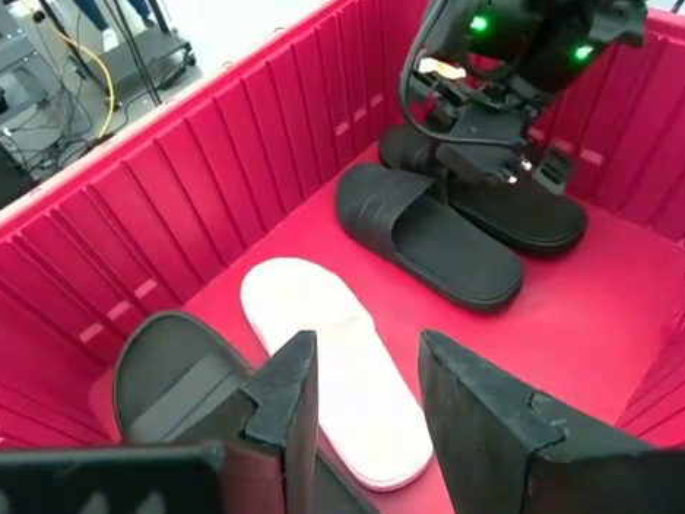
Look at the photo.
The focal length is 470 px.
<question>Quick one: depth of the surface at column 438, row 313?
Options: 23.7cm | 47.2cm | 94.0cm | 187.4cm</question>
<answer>47.2cm</answer>
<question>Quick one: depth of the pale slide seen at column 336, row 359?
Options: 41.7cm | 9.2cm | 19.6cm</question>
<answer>41.7cm</answer>
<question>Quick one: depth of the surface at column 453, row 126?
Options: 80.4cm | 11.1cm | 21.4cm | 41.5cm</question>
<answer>41.5cm</answer>
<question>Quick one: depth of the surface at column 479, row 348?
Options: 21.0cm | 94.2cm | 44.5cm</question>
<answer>44.5cm</answer>
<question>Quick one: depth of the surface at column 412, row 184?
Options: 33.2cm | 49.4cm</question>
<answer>49.4cm</answer>
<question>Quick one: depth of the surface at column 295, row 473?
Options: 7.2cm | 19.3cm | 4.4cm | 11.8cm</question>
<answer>7.2cm</answer>
